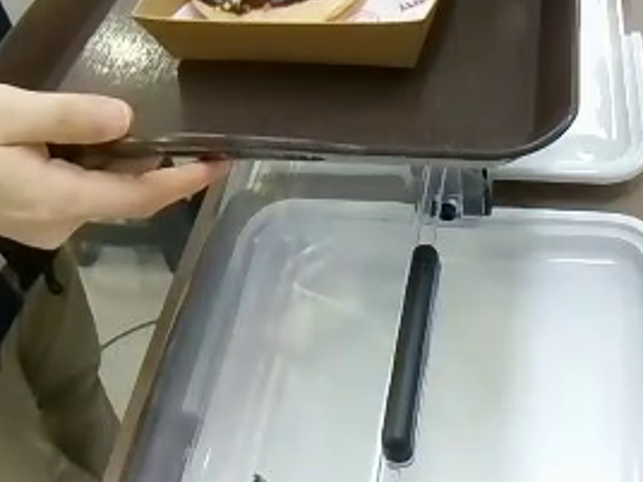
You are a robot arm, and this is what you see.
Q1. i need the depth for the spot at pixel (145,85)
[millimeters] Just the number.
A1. 438

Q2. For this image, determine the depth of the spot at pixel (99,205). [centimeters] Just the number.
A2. 37.7

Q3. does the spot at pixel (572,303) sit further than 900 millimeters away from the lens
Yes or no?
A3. no

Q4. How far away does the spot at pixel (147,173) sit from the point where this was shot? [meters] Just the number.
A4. 0.387

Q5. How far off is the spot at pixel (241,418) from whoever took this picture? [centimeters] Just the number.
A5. 53.7

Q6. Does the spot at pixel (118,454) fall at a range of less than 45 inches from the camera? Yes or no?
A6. yes

